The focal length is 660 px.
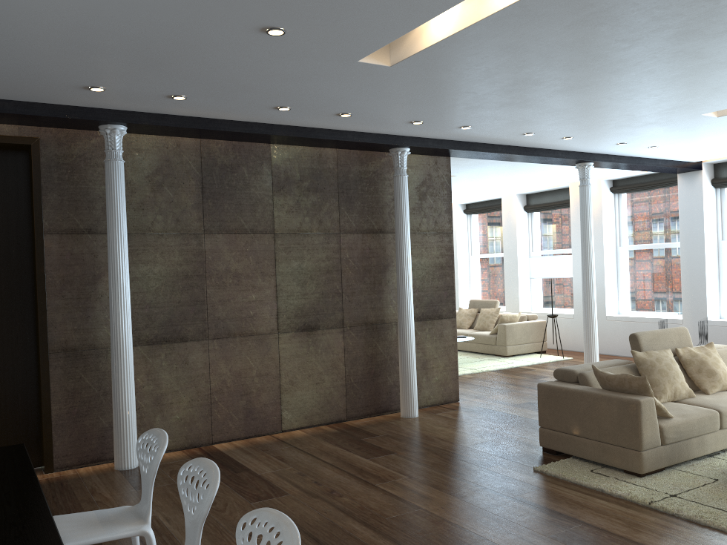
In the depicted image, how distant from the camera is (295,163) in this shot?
6.73 meters

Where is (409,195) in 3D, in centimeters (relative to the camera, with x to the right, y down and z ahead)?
(52, -87, 746)

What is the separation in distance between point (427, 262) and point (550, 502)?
3626 millimetres

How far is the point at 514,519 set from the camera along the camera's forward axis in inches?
162

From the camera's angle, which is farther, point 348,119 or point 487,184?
point 487,184

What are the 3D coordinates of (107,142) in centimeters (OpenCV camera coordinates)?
(-215, -109, 554)

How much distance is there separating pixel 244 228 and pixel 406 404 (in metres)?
2.54

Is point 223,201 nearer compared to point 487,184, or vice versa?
point 223,201

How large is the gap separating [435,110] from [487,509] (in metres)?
3.37

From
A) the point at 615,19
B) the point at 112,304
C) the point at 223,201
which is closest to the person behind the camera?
the point at 615,19

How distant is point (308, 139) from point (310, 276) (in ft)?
4.60

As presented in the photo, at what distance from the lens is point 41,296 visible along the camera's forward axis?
5483 millimetres

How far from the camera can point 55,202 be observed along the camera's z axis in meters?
5.56

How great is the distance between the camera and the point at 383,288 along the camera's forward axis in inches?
286

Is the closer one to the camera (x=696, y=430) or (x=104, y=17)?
(x=104, y=17)

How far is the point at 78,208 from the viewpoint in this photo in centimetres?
565

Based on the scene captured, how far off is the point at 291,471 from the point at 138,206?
8.86 ft

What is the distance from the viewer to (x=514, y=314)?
37.8ft

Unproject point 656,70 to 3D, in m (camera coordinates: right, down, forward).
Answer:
(2.17, -1.50, 4.89)

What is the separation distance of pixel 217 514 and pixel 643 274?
8.80 metres

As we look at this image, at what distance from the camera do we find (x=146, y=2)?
3.34 meters

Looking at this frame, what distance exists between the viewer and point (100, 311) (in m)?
5.73

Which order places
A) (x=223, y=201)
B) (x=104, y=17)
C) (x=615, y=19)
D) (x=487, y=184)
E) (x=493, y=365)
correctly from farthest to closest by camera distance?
(x=487, y=184)
(x=493, y=365)
(x=223, y=201)
(x=615, y=19)
(x=104, y=17)
